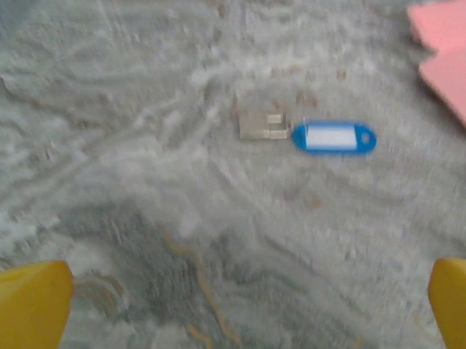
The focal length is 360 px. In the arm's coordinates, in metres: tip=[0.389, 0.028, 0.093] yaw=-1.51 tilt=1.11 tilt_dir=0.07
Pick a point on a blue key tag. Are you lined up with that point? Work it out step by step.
Blue key tag: pixel (313, 136)
Going straight down, the gripper lands at: (251, 337)
Error right in the image ≈ 0.038 m
Error up in the image ≈ 0.107 m
Image right, in the arm's axes = (cos(yaw), sin(yaw)) = (cos(-1.51), sin(-1.51)) = (0.061, -0.998)
Image up, in the arm's axes = (-sin(yaw), cos(yaw)) = (0.998, 0.061)
Move = error right × image right + error up × image up = 0.038 × (0.061, -0.998) + 0.107 × (0.998, 0.061) = (0.109, -0.031) m
New position = tip + move = (0.389, 0.028) + (0.109, -0.031) = (0.498, -0.003) m
Length of the move = √(0.109² + (-0.031)²) = 0.113 m
Lined up (within 0.02 m)? 0.113 ≥ 0.02, so no
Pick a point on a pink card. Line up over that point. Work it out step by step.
Pink card: pixel (450, 24)
Going straight down, the gripper lands at: (251, 337)
Error right in the image ≈ 0.146 m
Error up in the image ≈ 0.199 m
Image right, in the arm's axes = (cos(yaw), sin(yaw)) = (cos(-1.51), sin(-1.51)) = (0.061, -0.998)
Image up, in the arm's axes = (-sin(yaw), cos(yaw)) = (0.998, 0.061)
Move = error right × image right + error up × image up = 0.146 × (0.061, -0.998) + 0.199 × (0.998, 0.061) = (0.208, -0.134) m
New position = tip + move = (0.389, 0.028) + (0.208, -0.134) = (0.597, -0.106) m
Length of the move = √(0.208² + (-0.134)²) = 0.247 m
Lined up already (within 0.02 m)? 0.247 ≥ 0.02, so no
